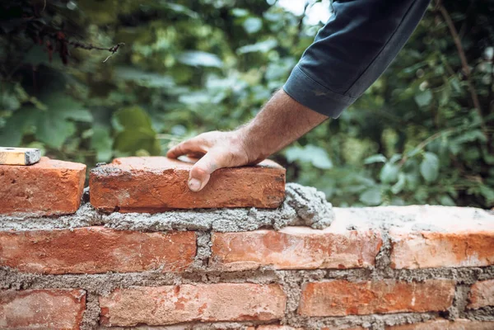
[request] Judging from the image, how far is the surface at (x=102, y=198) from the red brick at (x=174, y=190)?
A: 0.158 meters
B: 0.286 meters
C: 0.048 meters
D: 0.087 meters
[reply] D: 0.087 meters
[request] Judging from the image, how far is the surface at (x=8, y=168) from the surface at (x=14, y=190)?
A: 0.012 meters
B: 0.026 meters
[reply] B: 0.026 meters
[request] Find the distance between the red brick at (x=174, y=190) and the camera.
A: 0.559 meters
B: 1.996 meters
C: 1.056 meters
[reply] A: 0.559 meters
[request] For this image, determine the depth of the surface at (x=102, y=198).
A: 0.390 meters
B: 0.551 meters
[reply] B: 0.551 meters
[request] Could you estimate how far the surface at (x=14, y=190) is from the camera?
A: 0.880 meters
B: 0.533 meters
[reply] B: 0.533 meters
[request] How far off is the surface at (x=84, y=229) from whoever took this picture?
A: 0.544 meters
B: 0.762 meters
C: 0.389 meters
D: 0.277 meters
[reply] A: 0.544 meters
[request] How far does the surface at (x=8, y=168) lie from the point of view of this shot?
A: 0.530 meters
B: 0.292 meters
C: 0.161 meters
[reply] A: 0.530 meters
